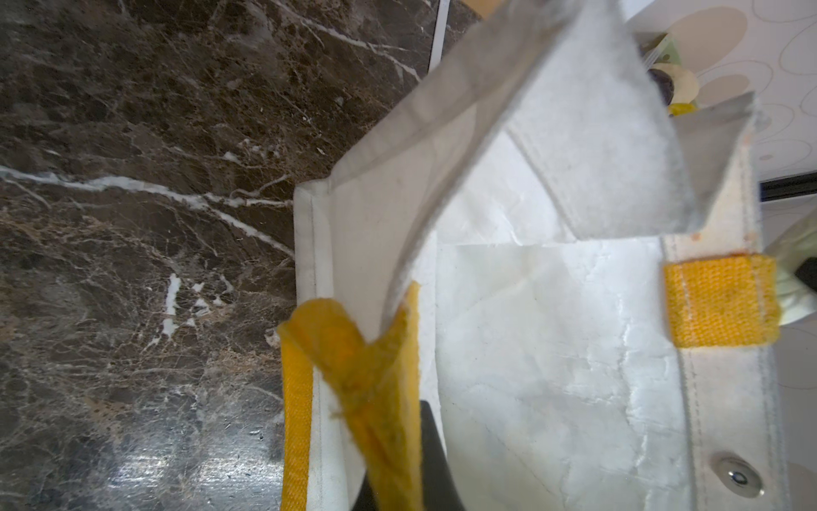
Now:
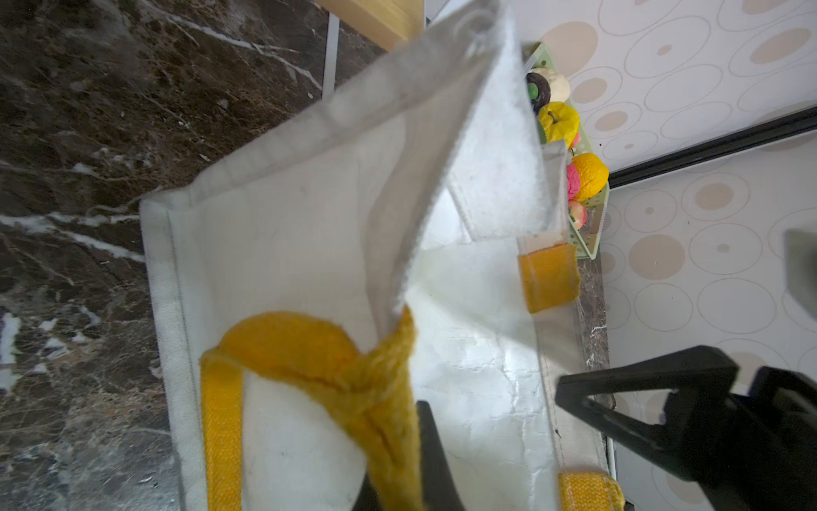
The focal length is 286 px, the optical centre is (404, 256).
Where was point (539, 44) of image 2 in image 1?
[664, 35]
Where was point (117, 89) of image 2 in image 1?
[259, 87]
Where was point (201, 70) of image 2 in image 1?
[324, 69]
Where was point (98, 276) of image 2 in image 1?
[234, 250]
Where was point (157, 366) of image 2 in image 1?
[271, 334]
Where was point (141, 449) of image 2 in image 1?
[254, 405]
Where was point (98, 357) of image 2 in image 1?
[229, 320]
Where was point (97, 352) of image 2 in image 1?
[229, 316]
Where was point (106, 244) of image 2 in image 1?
[242, 223]
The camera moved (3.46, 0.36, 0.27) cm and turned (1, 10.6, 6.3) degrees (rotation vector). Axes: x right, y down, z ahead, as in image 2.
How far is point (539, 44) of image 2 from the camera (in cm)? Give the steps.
In image 1: (664, 35)
Lens distortion: small, but non-square pixels can throw off triangulation
Depth: about 48.0 cm
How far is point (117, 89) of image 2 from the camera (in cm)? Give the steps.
In image 1: (259, 87)
Lens distortion: small, but non-square pixels can throw off triangulation
Depth: about 20.5 cm
